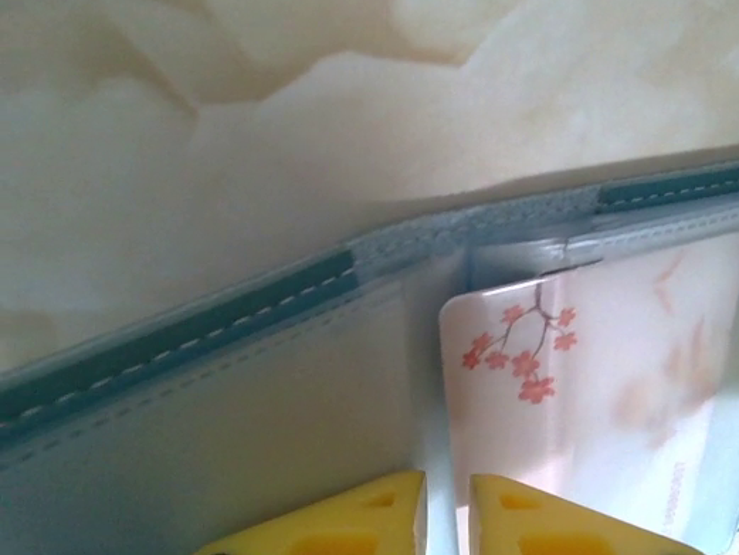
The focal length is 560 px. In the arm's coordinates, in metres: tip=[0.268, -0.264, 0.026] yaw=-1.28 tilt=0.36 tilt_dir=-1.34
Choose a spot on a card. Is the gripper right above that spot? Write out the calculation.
Card: at (609, 376)
Spot straight below the gripper: (443, 487)
Offset right in the image ≈ 0.030 m
Offset up in the image ≈ 0.016 m
Image right, in the arm's axes = (cos(yaw), sin(yaw)) = (cos(-1.28), sin(-1.28)) = (0.287, -0.958)
Image up, in the arm's axes = (-sin(yaw), cos(yaw)) = (0.958, 0.287)
Move = offset right × image right + offset up × image up = 0.030 × (0.287, -0.958) + 0.016 × (0.958, 0.287) = (0.024, -0.024) m
Goal = tip + move = (0.268, -0.264) + (0.024, -0.024) = (0.292, -0.288) m
Length of the move = √(0.024² + (-0.024)²) = 0.034 m
Lined up (within 0.02 m)? 0.034 ≥ 0.02, so no
